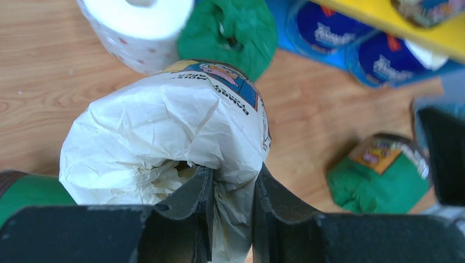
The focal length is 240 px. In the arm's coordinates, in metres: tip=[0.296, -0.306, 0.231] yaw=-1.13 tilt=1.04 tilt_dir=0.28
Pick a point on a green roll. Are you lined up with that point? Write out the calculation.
Green roll: at (230, 34)
Where the gripper would land, going straight down: (197, 163)
Gap right in the image ≈ 0.017 m
Gap up in the image ≈ 0.139 m
Image right, in the arm's axes = (cos(yaw), sin(yaw)) = (cos(-1.13), sin(-1.13)) = (0.427, -0.904)
Image up, in the arm's axes = (-sin(yaw), cos(yaw)) = (0.904, 0.427)
Move = gap right × image right + gap up × image up = 0.017 × (0.427, -0.904) + 0.139 × (0.904, 0.427) = (0.133, 0.044) m
New position = tip + move = (0.296, -0.306) + (0.133, 0.044) = (0.429, -0.262) m
Length of the move = √(0.133² + 0.044²) = 0.140 m
Lined up (within 0.02 m)? 0.140 ≥ 0.02, so no
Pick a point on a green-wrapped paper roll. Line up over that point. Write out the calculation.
Green-wrapped paper roll: at (378, 180)
Where the gripper would land, going straight down: (197, 163)
Gap right in the image ≈ 0.239 m
Gap up in the image ≈ -0.022 m
Image right, in the arm's axes = (cos(yaw), sin(yaw)) = (cos(-1.13), sin(-1.13)) = (0.427, -0.904)
Image up, in the arm's axes = (-sin(yaw), cos(yaw)) = (0.904, 0.427)
Move = gap right × image right + gap up × image up = 0.239 × (0.427, -0.904) + (-0.022) × (0.904, 0.427) = (0.082, -0.225) m
New position = tip + move = (0.296, -0.306) + (0.082, -0.225) = (0.378, -0.531) m
Length of the move = √(0.082² + (-0.225)²) = 0.239 m
Already lined up (within 0.02 m)? 0.239 ≥ 0.02, so no
